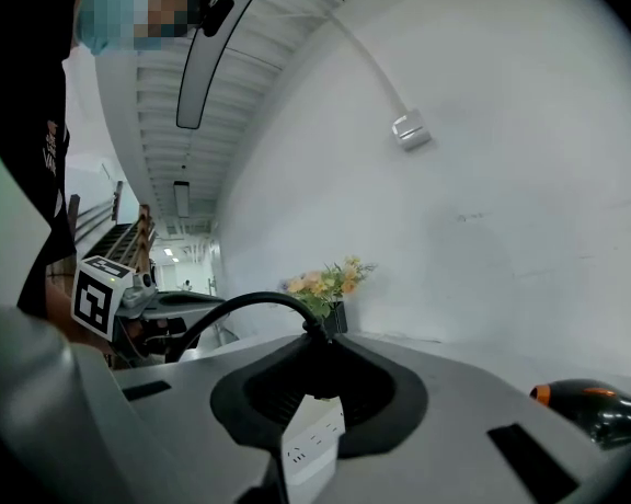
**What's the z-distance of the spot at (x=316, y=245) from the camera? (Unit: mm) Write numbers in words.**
seven hundred thirty-eight millimetres

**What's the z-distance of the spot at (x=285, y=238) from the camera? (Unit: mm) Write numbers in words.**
nine hundred thirty-eight millimetres

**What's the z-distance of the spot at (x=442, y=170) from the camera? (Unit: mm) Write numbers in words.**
three hundred thirty-nine millimetres

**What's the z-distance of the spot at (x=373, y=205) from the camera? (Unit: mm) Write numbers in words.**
five hundred nine millimetres

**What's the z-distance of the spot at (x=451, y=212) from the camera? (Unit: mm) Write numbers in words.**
three hundred thirty-five millimetres

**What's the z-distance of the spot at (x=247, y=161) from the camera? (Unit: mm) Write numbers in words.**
one thousand four hundred sixty-four millimetres

